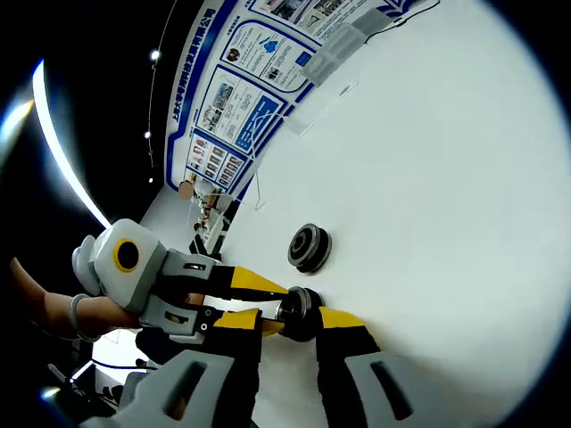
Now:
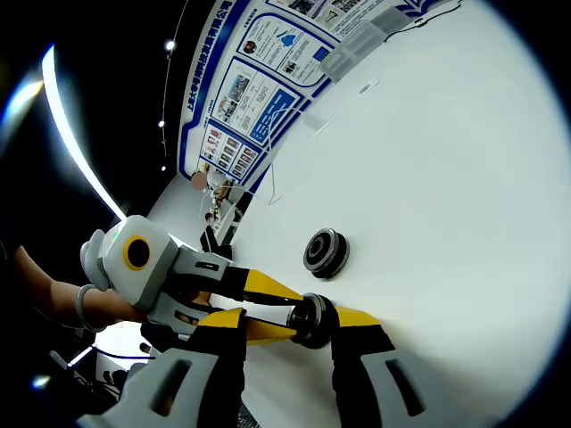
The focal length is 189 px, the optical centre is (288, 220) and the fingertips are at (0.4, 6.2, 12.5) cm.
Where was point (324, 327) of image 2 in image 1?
[309, 321]
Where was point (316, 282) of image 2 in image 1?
[300, 276]
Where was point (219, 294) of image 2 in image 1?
[209, 295]
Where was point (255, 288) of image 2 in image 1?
[241, 284]
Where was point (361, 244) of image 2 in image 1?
[343, 237]
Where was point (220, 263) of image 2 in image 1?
[207, 263]
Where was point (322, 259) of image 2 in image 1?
[305, 254]
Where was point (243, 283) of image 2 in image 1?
[229, 281]
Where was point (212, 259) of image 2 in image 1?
[199, 259]
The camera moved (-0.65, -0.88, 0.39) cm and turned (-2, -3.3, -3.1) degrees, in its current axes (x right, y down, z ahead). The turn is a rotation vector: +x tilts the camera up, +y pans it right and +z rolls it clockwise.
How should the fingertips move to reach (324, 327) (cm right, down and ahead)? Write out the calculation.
Same point in image 1: (309, 321)
Lens distortion: too large to triangulate
Depth by eye ≈ 11.1 cm
Right of the camera ≈ 2.4 cm
Down from the camera ≈ 7.2 cm
Offset = (right, down, depth) − fingertips = (2.4, 7.2, 11.1) − (0.4, 6.2, 12.5) = (2.0, 1.0, -1.4) cm
Is that point where the fingertips would close? maybe
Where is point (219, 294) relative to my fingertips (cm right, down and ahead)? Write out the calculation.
Same point in image 1: (209, 295)
Lens distortion: noticeable, but triangulation still works here
With the camera's turn undone = (209, 295) rotated by (2, 3.3, 3.1) degrees = (219, 282)
Disparity in y = 282 − 294 = -12 px
Pixels from centre = 282 − 220 = 62 px
Depth = (focal length × move down − pixels from centre × move ahead) ÷ disparity = (189 × (-0.88) − 62 × 0.39) ÷ (-12) = (-166.32 − 24.18) ÷ (-12) = -190.5 ÷ (-12) = 15.9 cm
Right of the camera ≈ -6.4 cm
Down from the camera ≈ 6.9 cm
Offset = (right, down, depth) − fingertips = (-6.4, 6.9, 15.9) − (0.4, 6.2, 12.5) = (-6.8, 0.7, 3.4) cm
Is that point where the fingertips would close? no
